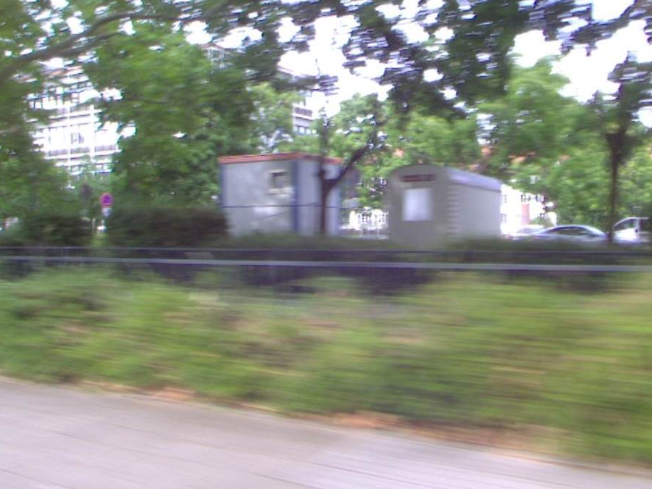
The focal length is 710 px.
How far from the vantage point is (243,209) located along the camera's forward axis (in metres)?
22.3

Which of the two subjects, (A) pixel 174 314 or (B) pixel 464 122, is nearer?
(A) pixel 174 314

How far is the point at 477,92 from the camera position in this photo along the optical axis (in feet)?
68.4

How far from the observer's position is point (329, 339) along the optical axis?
5177 mm

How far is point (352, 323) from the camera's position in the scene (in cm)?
550

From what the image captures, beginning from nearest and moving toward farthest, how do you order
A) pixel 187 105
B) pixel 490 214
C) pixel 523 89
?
pixel 187 105 → pixel 490 214 → pixel 523 89

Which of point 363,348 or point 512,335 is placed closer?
point 512,335

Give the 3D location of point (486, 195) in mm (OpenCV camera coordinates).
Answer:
(4655, -1365, 20317)

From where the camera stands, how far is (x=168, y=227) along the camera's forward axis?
52.3ft

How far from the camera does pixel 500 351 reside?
441 cm

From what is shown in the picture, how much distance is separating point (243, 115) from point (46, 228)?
251 inches

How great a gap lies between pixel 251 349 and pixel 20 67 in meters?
8.96

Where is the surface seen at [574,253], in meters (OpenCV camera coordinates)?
(4.08, 0.15, 11.43)

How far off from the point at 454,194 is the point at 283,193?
551 centimetres

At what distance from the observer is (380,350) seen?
4769mm

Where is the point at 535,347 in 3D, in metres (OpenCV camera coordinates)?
(1.27, 0.60, 4.23)

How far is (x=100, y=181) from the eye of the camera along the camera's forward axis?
1663 inches

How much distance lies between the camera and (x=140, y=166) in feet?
63.7

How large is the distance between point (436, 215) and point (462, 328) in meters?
13.7

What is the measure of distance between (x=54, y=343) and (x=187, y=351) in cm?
183

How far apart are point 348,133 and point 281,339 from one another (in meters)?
52.0

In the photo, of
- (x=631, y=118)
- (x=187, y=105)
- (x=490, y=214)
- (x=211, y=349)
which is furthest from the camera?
(x=490, y=214)

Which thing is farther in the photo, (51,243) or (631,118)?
(51,243)
